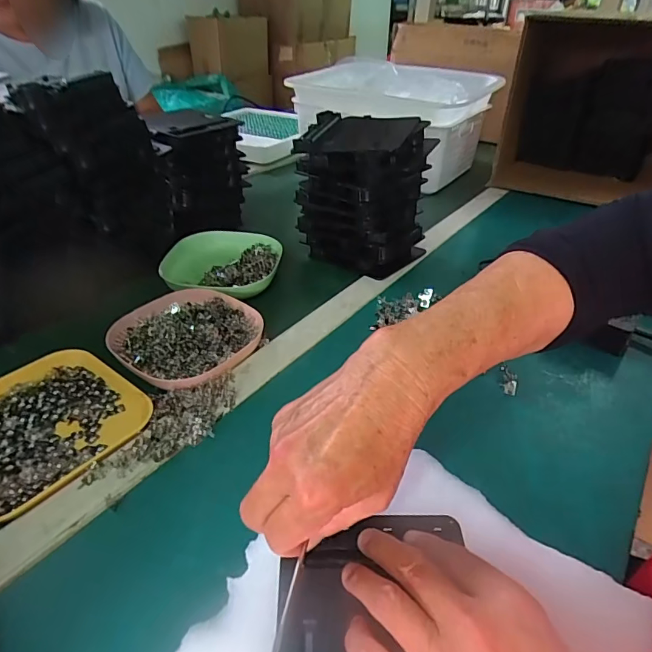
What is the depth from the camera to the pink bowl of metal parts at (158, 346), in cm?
46.3
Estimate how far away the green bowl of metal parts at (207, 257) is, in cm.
59.1
